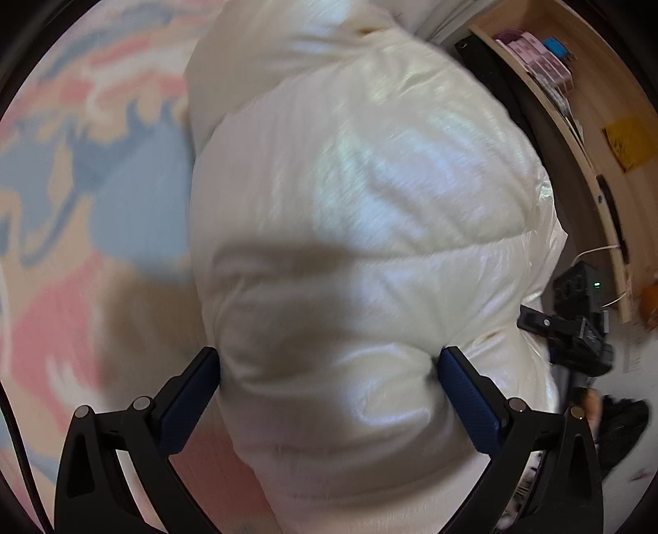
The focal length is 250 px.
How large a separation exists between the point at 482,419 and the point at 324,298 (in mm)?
75

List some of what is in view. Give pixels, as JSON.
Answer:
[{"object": "wooden shelf", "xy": [575, 123]}, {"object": "rug", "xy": [103, 206]}]

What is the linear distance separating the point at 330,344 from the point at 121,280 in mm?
113

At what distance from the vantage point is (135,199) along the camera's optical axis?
4.35 inches

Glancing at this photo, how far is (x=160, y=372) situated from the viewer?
107mm

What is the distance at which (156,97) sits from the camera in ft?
0.375

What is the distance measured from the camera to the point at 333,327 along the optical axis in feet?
0.329

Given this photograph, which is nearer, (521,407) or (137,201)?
(521,407)

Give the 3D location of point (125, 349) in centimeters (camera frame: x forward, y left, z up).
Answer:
(9.9, 10.9, -3.8)

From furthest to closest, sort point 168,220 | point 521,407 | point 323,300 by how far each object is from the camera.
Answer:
point 168,220 > point 323,300 > point 521,407

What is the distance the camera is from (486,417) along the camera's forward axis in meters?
0.062

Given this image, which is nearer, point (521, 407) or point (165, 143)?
point (521, 407)

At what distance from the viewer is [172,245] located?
12.0cm

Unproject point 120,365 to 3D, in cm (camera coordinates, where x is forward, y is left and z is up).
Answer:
(9.6, 11.2, -4.7)

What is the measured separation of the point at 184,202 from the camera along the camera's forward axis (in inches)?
5.00

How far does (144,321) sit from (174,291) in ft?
0.080

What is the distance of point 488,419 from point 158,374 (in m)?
0.150

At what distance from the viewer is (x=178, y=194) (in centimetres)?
12.6
